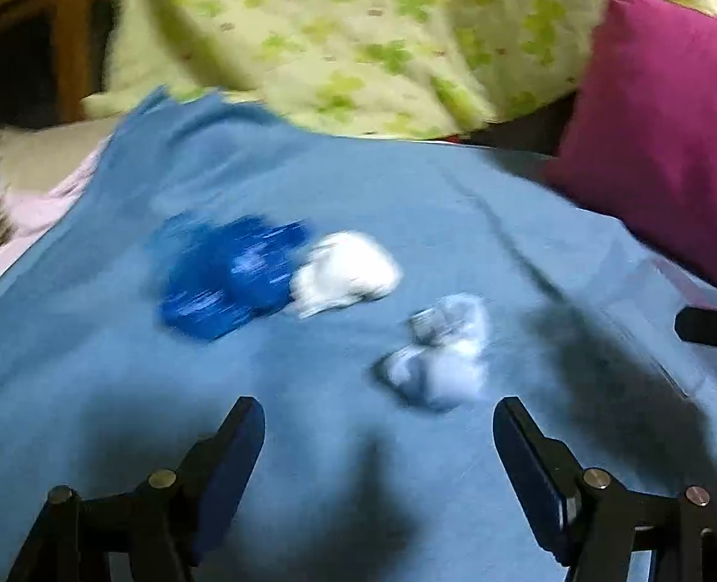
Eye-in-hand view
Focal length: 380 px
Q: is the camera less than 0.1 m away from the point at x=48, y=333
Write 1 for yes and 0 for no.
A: 0
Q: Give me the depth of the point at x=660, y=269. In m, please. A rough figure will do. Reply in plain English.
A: 0.34 m, roughly.
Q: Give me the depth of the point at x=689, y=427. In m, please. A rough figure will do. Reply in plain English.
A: The camera is 0.17 m from the point at x=689, y=427.
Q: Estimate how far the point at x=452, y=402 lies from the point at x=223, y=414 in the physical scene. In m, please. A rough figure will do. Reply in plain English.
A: Around 0.12 m.
